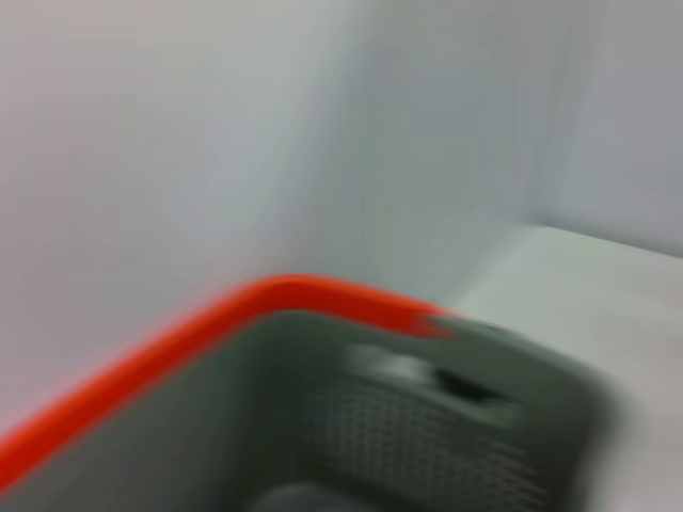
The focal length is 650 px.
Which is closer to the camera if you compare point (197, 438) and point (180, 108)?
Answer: point (180, 108)
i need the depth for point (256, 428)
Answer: 48.0 cm
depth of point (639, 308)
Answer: 68.7 cm
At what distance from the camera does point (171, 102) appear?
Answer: 35.2 cm
